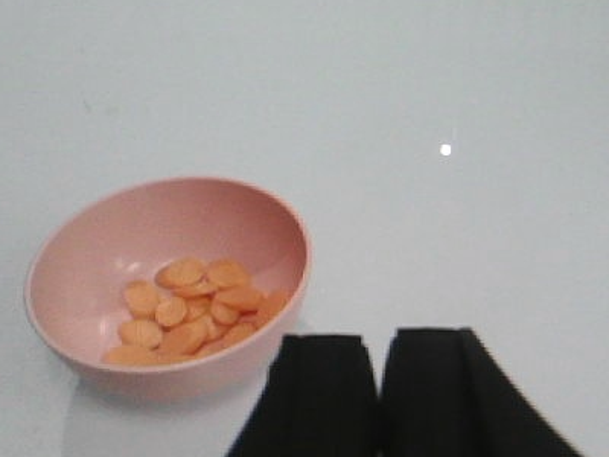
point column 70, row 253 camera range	39.9 cm
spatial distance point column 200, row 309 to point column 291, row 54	29.6 cm
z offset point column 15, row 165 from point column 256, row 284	11.8 cm
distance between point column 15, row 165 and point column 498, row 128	34.1 cm
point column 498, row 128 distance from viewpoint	53.7 cm
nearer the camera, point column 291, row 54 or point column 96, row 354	Point column 96, row 354
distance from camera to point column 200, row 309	41.1 cm
